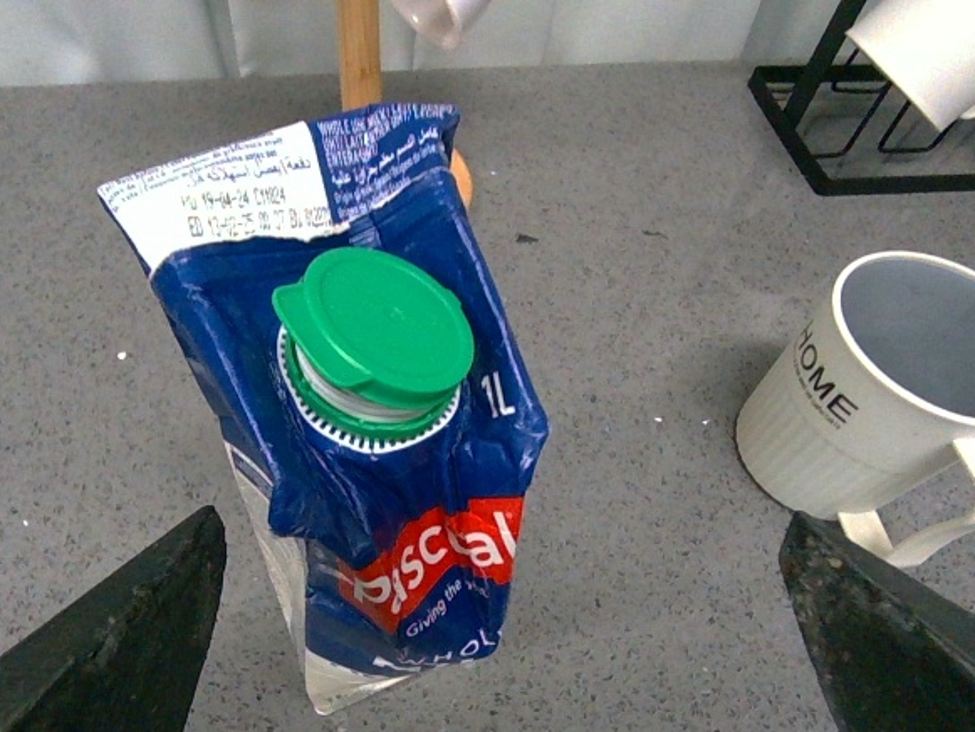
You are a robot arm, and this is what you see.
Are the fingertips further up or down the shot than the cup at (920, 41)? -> down
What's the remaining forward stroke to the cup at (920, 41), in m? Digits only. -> 0.333
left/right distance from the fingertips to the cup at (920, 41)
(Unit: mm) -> right by 252
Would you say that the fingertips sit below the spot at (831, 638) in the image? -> no
